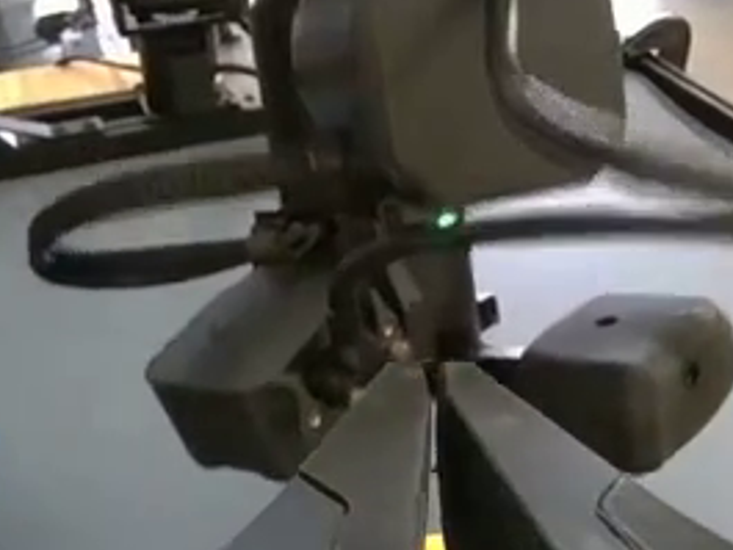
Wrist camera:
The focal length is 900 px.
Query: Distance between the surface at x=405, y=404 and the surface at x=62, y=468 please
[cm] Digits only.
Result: 35
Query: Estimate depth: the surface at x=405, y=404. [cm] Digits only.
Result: 9
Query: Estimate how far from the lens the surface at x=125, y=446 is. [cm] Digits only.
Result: 42
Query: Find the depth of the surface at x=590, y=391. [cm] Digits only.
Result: 22
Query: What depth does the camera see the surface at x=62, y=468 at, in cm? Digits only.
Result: 41
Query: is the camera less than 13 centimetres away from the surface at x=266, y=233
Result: no
